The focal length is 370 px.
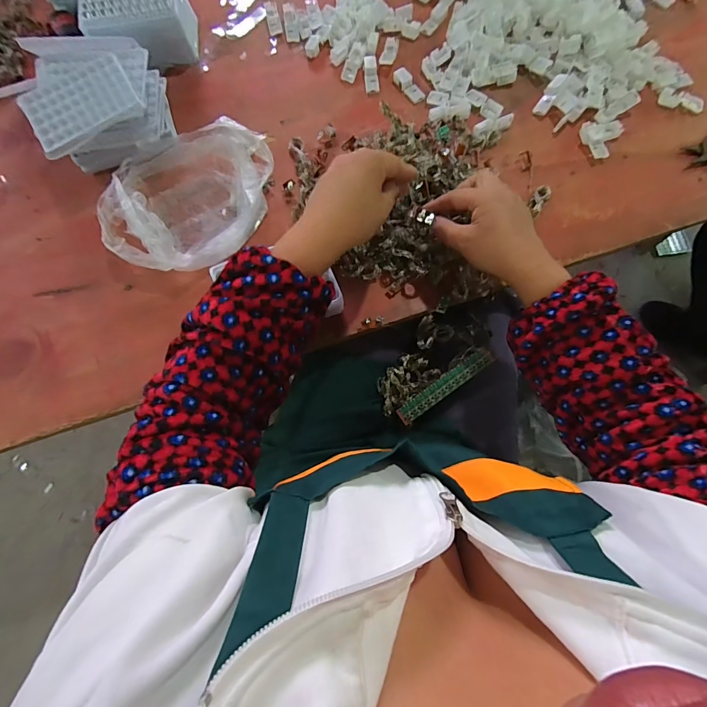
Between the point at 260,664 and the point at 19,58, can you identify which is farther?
the point at 19,58

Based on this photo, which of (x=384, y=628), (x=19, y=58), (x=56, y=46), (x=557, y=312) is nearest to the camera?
(x=384, y=628)

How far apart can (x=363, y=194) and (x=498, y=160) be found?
272 millimetres

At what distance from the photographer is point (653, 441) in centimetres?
30.0

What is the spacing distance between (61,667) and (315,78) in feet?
2.151

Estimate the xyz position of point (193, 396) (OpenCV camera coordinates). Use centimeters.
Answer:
(-12.1, 3.3, 28.0)

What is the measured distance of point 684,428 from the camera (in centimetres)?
29.2

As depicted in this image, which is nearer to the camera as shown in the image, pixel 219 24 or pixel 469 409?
pixel 469 409

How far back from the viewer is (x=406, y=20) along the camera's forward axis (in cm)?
54.4

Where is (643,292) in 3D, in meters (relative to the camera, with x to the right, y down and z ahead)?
(0.787, -0.166, 1.006)

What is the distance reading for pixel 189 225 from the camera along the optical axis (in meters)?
0.478

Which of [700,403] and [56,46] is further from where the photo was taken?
[56,46]

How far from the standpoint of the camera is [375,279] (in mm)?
445

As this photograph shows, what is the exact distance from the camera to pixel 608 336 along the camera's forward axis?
311 millimetres

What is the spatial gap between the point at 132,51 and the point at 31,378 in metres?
0.411

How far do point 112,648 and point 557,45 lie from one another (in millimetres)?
766

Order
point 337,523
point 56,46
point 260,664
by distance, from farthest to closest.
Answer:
point 56,46
point 337,523
point 260,664

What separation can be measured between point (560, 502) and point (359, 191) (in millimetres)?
286

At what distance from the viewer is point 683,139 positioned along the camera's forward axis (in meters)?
0.492

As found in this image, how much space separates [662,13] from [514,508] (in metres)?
0.759

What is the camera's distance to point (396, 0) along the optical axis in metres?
0.576

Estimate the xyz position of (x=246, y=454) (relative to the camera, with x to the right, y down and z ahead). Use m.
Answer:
(-0.085, 0.080, 0.294)

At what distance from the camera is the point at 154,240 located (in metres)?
0.414
